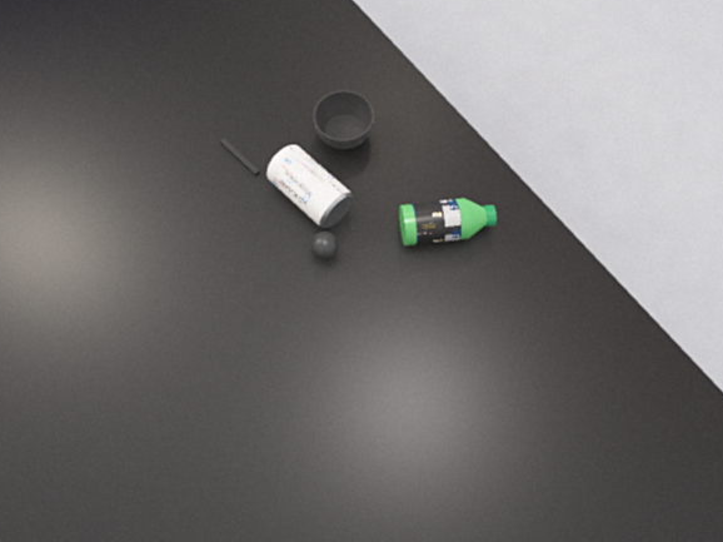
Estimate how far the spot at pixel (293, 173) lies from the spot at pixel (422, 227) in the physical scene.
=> 19.9cm
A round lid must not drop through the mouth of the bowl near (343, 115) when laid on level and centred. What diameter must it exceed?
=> 8.8cm
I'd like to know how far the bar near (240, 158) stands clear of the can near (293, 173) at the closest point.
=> 2.7cm
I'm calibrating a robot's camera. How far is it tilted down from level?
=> 69°
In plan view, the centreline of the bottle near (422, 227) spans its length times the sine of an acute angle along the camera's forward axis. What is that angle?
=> 7°
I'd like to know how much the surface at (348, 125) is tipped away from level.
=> 0°
